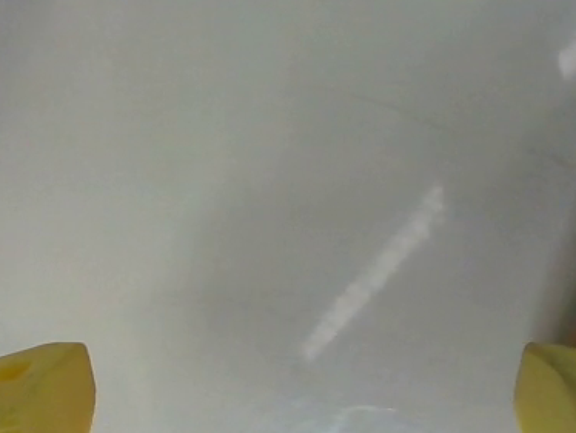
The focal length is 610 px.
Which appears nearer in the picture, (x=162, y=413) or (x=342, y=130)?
(x=342, y=130)

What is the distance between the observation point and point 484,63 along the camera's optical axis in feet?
0.306

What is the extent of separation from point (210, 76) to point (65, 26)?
0.025m

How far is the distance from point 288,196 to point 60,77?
44 mm

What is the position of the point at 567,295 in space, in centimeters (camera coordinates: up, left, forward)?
(-1.5, -5.4, 11.7)

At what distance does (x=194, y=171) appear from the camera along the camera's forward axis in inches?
4.27

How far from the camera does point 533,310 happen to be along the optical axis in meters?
0.120

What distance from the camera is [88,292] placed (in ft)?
0.415

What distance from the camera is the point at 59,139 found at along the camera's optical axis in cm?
10.7

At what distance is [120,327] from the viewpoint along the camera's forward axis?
0.431 ft

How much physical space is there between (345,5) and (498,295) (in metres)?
0.064

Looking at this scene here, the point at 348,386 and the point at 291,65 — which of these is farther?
the point at 348,386

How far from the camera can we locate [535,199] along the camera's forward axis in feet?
0.348

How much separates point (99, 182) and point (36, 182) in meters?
0.012

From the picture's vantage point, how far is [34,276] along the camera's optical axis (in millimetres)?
126

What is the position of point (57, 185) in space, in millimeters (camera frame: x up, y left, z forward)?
(6, 43, 113)

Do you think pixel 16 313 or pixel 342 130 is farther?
pixel 16 313

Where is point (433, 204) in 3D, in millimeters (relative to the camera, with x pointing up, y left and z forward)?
(2, -26, 108)

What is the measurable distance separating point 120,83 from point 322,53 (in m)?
0.034

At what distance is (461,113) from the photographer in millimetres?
98

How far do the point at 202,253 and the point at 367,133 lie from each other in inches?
1.59
